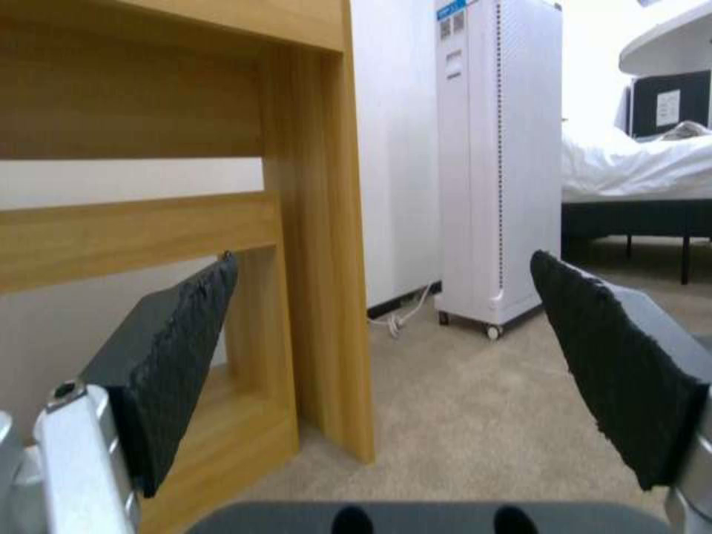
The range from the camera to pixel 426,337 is 1.5 meters.
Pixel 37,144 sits 0.7 meters from the camera.
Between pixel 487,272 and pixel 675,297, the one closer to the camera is pixel 487,272.
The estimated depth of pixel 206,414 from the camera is 0.9 meters.
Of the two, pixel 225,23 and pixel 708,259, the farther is pixel 708,259.
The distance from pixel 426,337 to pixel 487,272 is 0.3 meters.
